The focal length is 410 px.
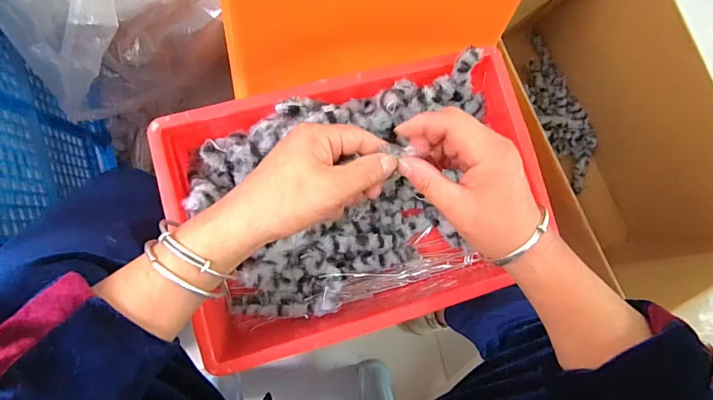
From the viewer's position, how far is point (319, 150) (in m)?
0.29

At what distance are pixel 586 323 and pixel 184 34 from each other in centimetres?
52.1

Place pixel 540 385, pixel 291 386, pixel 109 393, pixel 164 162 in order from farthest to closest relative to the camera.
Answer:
pixel 291 386, pixel 540 385, pixel 164 162, pixel 109 393

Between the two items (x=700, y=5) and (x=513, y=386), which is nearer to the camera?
(x=513, y=386)

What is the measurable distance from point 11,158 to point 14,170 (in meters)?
0.01

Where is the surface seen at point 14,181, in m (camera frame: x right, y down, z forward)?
(-0.387, -0.021, 0.468)

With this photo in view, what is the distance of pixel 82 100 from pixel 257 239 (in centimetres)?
37.4

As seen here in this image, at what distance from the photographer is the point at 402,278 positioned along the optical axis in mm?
478

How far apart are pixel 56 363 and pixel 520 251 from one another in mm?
309

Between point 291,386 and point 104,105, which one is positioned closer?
point 104,105

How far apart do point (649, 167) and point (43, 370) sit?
954mm

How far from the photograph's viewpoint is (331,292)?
16.77 inches

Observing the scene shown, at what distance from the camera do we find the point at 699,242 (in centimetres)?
74.2

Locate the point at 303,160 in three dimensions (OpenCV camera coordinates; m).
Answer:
(-0.036, -0.027, 0.286)

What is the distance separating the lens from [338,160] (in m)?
0.32

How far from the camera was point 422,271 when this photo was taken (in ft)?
1.57

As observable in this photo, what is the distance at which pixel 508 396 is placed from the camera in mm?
453

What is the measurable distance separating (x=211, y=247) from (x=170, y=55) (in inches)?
13.92

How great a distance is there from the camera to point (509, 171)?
0.29 m

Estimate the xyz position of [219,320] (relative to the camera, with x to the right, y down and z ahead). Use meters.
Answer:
(-0.134, 0.118, 0.404)

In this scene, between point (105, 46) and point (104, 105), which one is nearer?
point (105, 46)

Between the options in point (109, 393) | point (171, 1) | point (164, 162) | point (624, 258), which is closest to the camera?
point (109, 393)

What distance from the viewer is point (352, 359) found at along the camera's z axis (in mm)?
803
